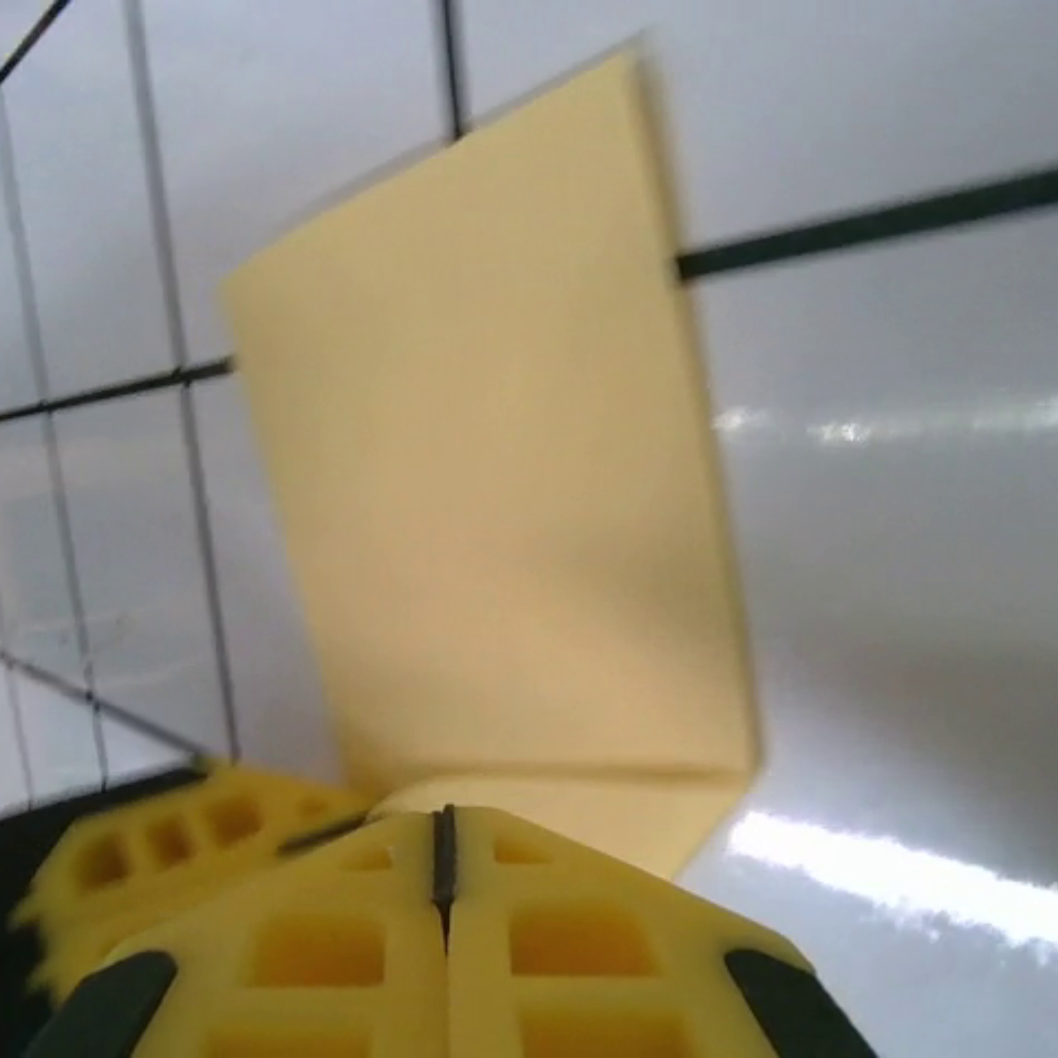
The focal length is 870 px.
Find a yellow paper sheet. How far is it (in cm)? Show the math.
Location: (468, 369)
Endpoints: (426, 161), (553, 772)
Size in the image = √((553 - 426)² + (772 - 161)²) = 624 px
True size ≈ 9.8 cm
Depth = focal length · true size / size in the image = 870 · 9.8 / 624 = 13.7 cm
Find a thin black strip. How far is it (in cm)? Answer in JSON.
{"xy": [1041, 188], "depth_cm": 7.9}
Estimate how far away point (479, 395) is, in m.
0.136
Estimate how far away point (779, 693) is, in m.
0.107
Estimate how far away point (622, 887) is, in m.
0.071
